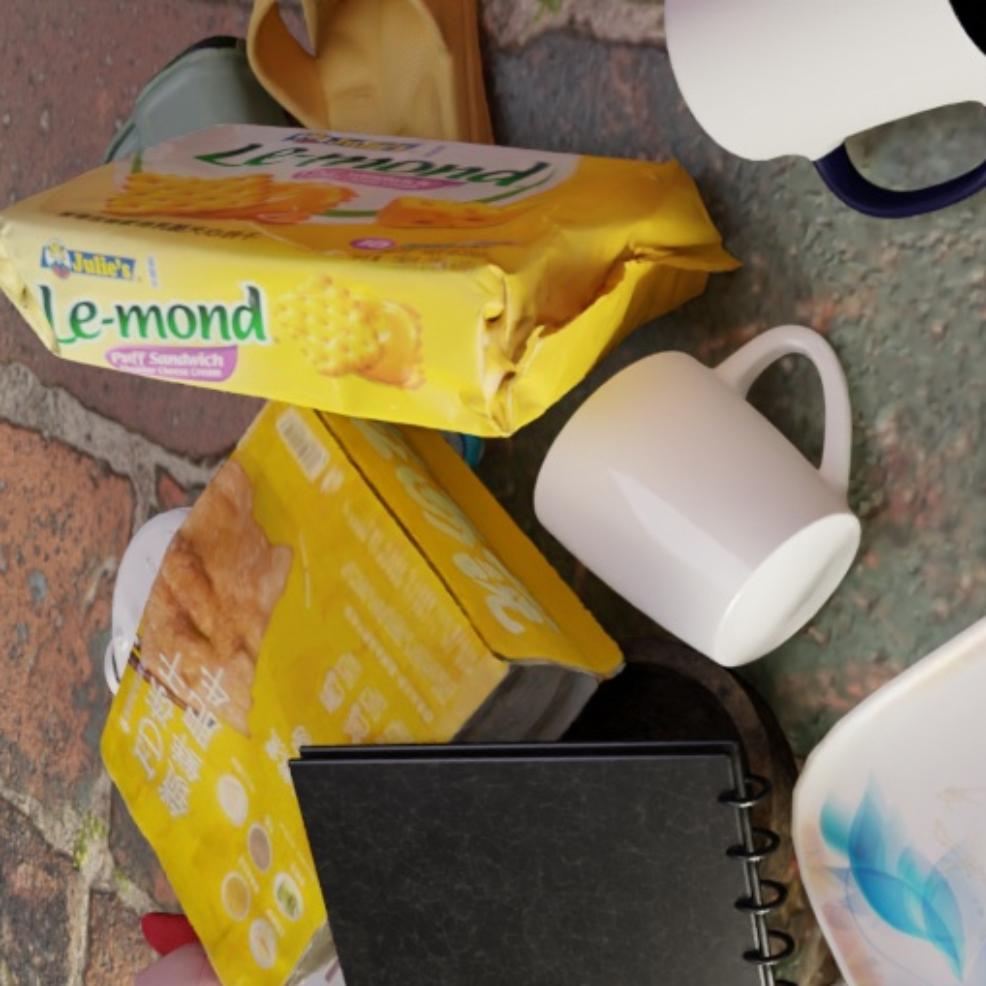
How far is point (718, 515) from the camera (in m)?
0.587
